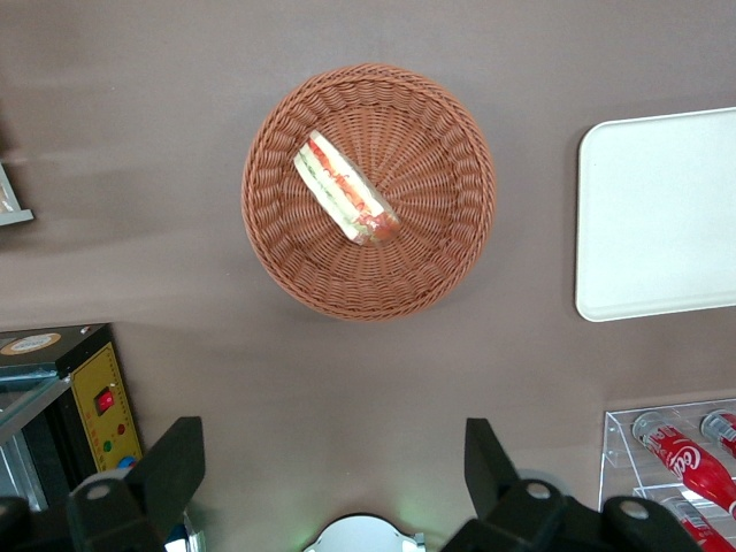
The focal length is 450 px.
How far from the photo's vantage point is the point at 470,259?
536 millimetres

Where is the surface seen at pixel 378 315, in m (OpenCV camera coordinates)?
(0.010, 0.042, 0.552)

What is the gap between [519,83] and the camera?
21.01 inches

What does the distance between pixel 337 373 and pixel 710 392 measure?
560 mm

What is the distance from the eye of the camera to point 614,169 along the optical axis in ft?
1.851

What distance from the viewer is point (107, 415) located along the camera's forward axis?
22.22 inches

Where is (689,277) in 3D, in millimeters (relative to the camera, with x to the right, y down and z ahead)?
(439, -6, 611)

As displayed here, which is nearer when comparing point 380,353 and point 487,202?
point 487,202

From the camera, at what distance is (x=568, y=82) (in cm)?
53.5

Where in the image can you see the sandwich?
(346, 190)

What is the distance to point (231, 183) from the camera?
1.818ft

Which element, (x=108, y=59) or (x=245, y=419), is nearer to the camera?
(x=108, y=59)

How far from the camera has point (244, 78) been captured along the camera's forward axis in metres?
0.521

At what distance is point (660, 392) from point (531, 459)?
0.216m

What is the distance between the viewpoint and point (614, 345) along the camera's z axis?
639 millimetres

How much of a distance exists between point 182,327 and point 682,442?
0.692 m

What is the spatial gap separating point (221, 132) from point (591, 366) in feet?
1.959

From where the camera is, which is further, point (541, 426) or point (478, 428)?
point (541, 426)
